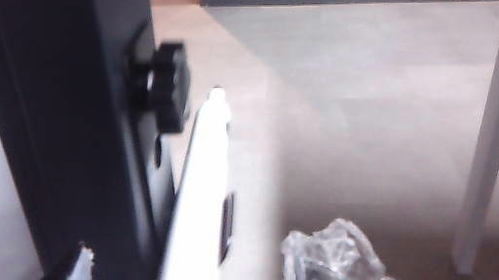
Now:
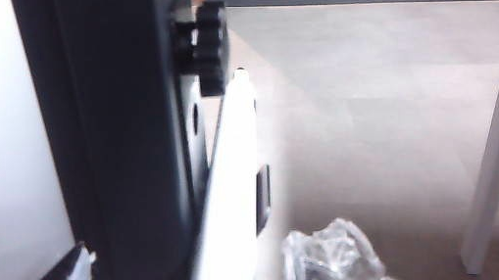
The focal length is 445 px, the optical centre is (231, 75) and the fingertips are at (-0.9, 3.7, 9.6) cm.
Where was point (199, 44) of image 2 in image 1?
[153, 88]
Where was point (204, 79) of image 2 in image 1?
[160, 119]
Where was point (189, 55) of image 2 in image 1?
[145, 97]
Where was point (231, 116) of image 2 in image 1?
[203, 140]
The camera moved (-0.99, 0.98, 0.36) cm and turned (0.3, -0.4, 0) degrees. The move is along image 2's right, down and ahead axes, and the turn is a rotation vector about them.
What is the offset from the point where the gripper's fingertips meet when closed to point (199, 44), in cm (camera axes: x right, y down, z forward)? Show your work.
Same point in image 1: (153, 88)
Lens distortion: small
Corrected for the turn = (153, 88) rotated by (-0.3, 0.4, 0) degrees = (156, 90)
Parallax in y = 90 − 44 = 46 px
Pixels from centre = 90 − 75 = 15 px
Depth = (focal length × move down − pixels from centre × move ahead) ÷ parallax = (445 × 0.98 − 15 × 0.36) ÷ 46 = (436.1 − 5.4) ÷ 46 = 430.7 ÷ 46 = 9.4 cm
Right of the camera = (x − centre x) × depth ÷ focal length = (199 − 231) × 9.4 ÷ 445 = -0.7 cm
Down from the camera = (y − centre y) × depth ÷ focal length = (44 − 75) × 9.4 ÷ 445 = -0.7 cm
From the fingertips = (right, down, depth) − fingertips = (-0.7, -0.7, 9.4) − (-0.9, 3.7, 9.6) = (0.2, -4.4, -0.2) cm
Is that point where the fingertips would close? no
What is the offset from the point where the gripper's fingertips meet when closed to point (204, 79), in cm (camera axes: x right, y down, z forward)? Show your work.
Same point in image 1: (160, 119)
Lens distortion: small
Corrected for the turn = (160, 119) rotated by (-0.3, 0.4, 0) degrees = (163, 121)
Parallax in y = 121 − 79 = 42 px
Pixels from centre = 121 − 75 = 46 px
Depth = (focal length × move down − pixels from centre × move ahead) ÷ parallax = (445 × 0.98 − 46 × 0.36) ÷ 42 = (436.1 − 16.56) ÷ 42 = 419.54 ÷ 42 = 10.0 cm
Right of the camera = (x − centre x) × depth ÷ focal length = (204 − 231) × 10.0 ÷ 445 = -0.6 cm
Down from the camera = (y − centre y) × depth ÷ focal length = (79 − 75) × 10.0 ÷ 445 = 0.1 cm
From the fingertips = (right, down, depth) − fingertips = (-0.6, 0.1, 10.0) − (-0.9, 3.7, 9.6) = (0.3, -3.6, 0.4) cm
Is that point where the fingertips would close? no
